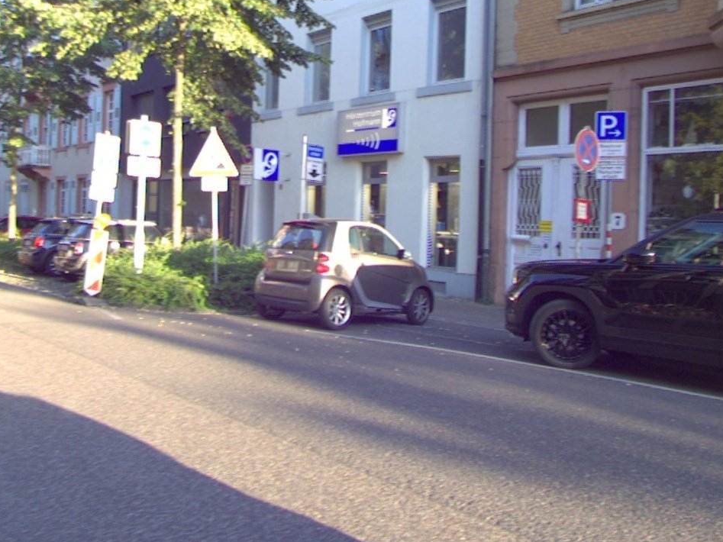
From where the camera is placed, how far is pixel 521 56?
15.2 m

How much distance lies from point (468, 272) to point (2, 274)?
432 inches

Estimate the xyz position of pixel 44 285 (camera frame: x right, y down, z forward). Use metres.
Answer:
(-6.55, 0.33, 14.99)

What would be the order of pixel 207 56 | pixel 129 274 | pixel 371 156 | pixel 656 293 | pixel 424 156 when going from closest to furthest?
1. pixel 656 293
2. pixel 129 274
3. pixel 207 56
4. pixel 424 156
5. pixel 371 156

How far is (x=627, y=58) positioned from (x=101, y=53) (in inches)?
592

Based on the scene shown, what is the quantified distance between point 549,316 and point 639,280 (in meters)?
0.97

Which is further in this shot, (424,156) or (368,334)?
(424,156)

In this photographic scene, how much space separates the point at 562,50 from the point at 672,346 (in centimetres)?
811

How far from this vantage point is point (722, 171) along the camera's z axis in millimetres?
15667

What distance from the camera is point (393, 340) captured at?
9.59 meters

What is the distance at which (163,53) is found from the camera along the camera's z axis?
15.5m

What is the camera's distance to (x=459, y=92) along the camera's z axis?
16392 millimetres

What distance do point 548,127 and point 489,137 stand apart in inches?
57.9

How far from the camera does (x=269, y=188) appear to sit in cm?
2206

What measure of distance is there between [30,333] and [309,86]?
42.9 ft

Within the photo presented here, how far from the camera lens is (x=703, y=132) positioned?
15452 mm

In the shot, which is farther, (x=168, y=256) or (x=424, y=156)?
(x=424, y=156)

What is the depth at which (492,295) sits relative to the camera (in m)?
15.8

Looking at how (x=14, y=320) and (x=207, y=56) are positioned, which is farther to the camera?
(x=207, y=56)

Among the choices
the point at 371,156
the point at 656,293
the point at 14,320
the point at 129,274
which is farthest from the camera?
the point at 371,156

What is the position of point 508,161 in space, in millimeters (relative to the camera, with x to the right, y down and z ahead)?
(2854, -2106, 15541)

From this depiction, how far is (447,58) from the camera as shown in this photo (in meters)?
20.9

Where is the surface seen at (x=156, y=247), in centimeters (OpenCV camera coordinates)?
(-406, -42, 1460)
